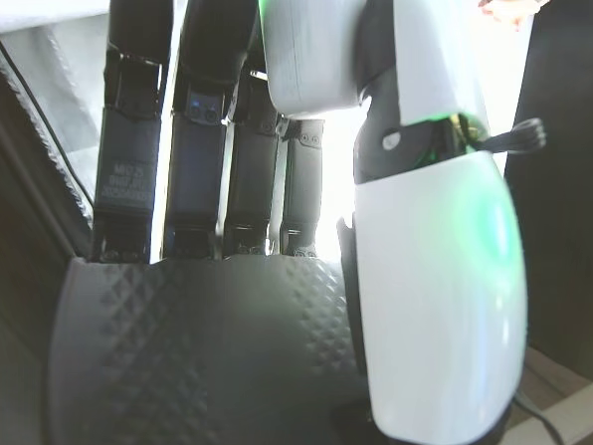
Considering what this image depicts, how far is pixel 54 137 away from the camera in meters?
0.394

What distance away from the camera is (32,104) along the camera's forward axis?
0.379 metres

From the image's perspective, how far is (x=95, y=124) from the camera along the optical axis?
40.6 cm

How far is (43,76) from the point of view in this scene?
1.217ft

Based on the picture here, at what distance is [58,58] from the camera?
1.208 ft

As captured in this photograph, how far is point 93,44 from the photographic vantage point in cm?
36.6

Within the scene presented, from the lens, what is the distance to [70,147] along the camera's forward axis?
40.3 centimetres

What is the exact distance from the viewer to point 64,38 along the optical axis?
1.163 ft
